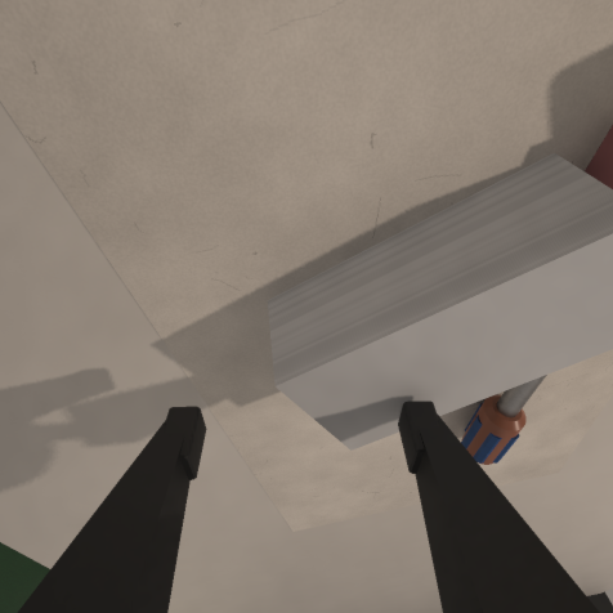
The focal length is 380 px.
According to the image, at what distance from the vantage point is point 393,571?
43.2 centimetres

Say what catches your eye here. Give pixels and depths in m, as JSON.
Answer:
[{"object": "screwdriver", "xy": [499, 423], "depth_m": 0.175}, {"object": "block", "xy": [465, 303], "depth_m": 0.088}]

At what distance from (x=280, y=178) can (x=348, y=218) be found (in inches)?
0.90

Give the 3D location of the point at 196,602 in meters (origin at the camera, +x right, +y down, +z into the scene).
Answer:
(-0.110, 0.295, 0.397)

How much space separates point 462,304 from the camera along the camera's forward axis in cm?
8.9

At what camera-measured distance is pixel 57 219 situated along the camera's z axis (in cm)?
9.6

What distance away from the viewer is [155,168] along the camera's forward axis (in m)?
0.090

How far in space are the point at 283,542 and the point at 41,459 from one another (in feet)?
0.665

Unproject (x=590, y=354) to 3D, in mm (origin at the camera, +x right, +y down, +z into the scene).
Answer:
(84, 14, 112)

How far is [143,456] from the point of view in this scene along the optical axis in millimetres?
97

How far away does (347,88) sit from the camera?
0.083 metres

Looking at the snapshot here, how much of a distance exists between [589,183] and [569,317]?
0.034m

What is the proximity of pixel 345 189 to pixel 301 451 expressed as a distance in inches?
5.81

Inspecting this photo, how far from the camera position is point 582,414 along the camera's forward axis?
0.720ft

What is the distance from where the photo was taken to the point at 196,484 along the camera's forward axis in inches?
8.37
